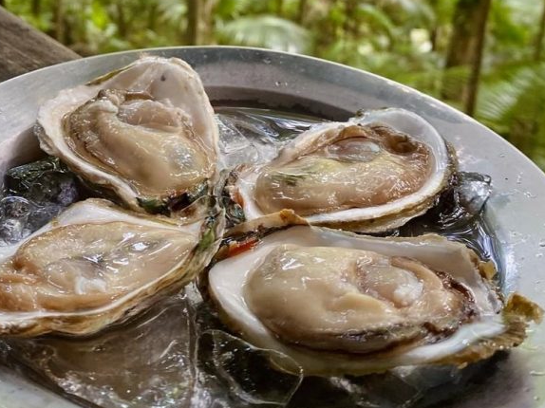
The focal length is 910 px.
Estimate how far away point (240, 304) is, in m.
0.263
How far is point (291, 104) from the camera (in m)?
0.385
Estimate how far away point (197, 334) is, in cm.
25.9
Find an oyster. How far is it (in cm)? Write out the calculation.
Location: (365, 301)
Edge pixels: (207, 284), (536, 316)
Size in the image = sqrt((536 - 207)**2 + (316 - 284)**2) = 331 px
Physical size ~ 9.5 cm
Depth = focal length * physical size / size in the image = 910 * 9.5 / 331 = 26.1 cm
